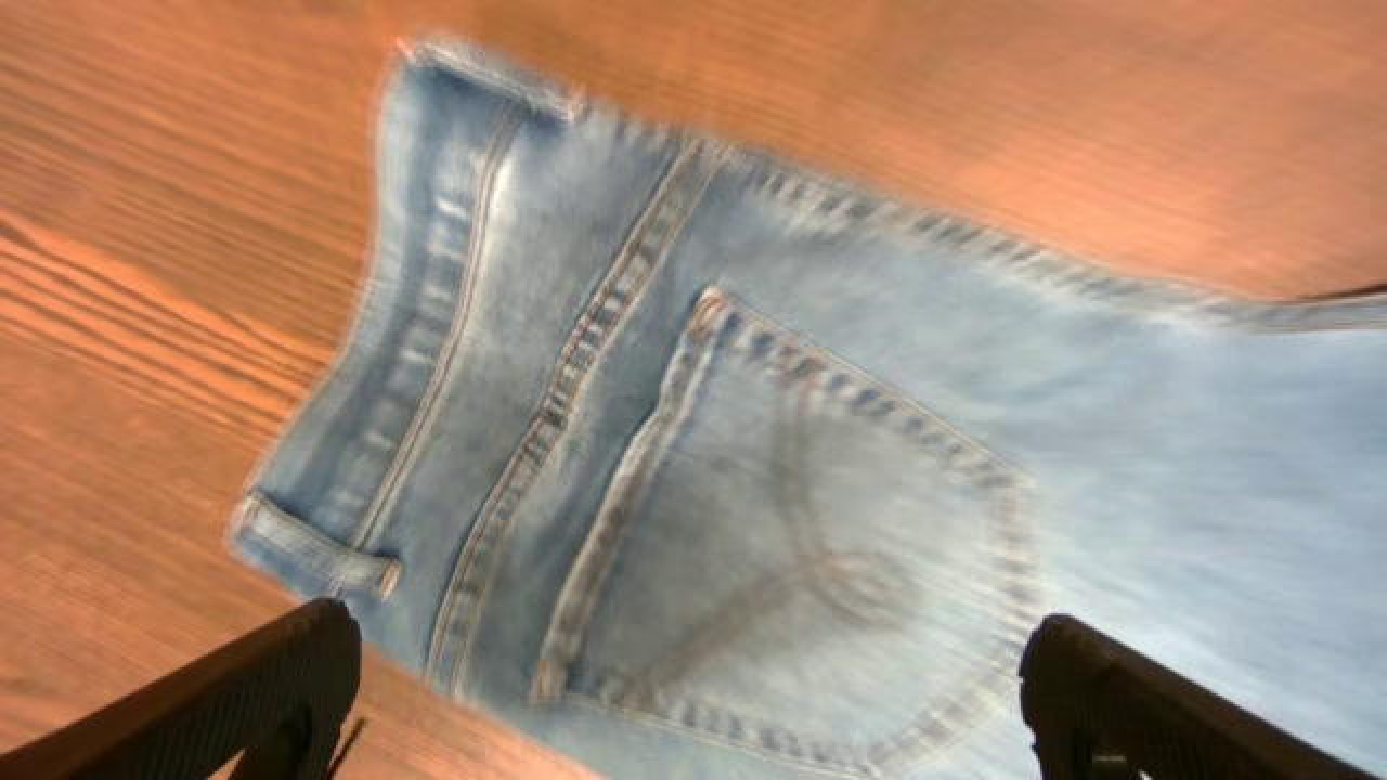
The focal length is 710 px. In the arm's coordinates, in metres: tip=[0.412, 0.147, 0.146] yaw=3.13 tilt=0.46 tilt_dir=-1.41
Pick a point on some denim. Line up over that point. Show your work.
Denim: pixel (740, 432)
Going straight down, the gripper lands at: (727, 490)
Offset right in the picture ≈ 0.004 m
Offset up in the picture ≈ 0.021 m
Picture right, in the arm's axes = (cos(yaw), sin(yaw)) = (cos(3.13), sin(3.13)) = (-1.000, 0.012)
Picture up, in the arm's axes = (-sin(yaw), cos(yaw)) = (-0.012, -1.000)
Move = offset right * picture right + offset up * picture up = 0.004 * (-1.000, 0.012) + 0.021 * (-0.012, -1.000) = (-0.004, -0.021) m
Target = tip + move = (0.412, 0.147) + (-0.004, -0.021) = (0.408, 0.126) m
Distance to move = sqrt((-0.004)^2 + (-0.021)^2) = 0.021 m
Lined up before the move (within 0.02 m)? 0.021 >= 0.02, so no
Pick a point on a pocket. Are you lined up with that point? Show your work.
Pocket: pixel (796, 614)
Going straight down, the gripper lands at: (727, 490)
Offset right in the picture ≈ 0.024 m
Offset up in the picture ≈ -0.042 m
Picture right, in the arm's axes = (cos(yaw), sin(yaw)) = (cos(3.13), sin(3.13)) = (-1.000, 0.012)
Picture up, in the arm's axes = (-sin(yaw), cos(yaw)) = (-0.012, -1.000)
Move = offset right * picture right + offset up * picture up = 0.024 * (-1.000, 0.012) + (-0.042) * (-0.012, -1.000) = (-0.023, 0.042) m
Target = tip + move = (0.412, 0.147) + (-0.023, 0.042) = (0.389, 0.189) m
Distance to move = sqrt((-0.023)^2 + 0.042^2) = 0.048 m
Lined up (within 0.02 m)? 0.048 >= 0.02, so no
